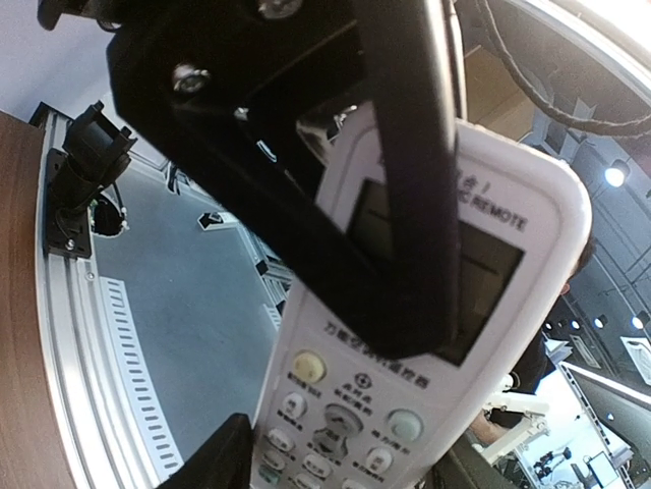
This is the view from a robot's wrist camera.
Operator: Find the depth of the spot at (303, 290). Answer in inches. Answer in JSON.
Robot: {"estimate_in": 2.9}
Operator: Tell me the distance between the camera and the spot at (315, 156). Answer in inches. Answer in JSON.
Robot: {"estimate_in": 3.5}
Operator: Depth of the spot at (415, 381) from the viewer (inches)? Answer in JSON.
Robot: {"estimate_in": 2.6}
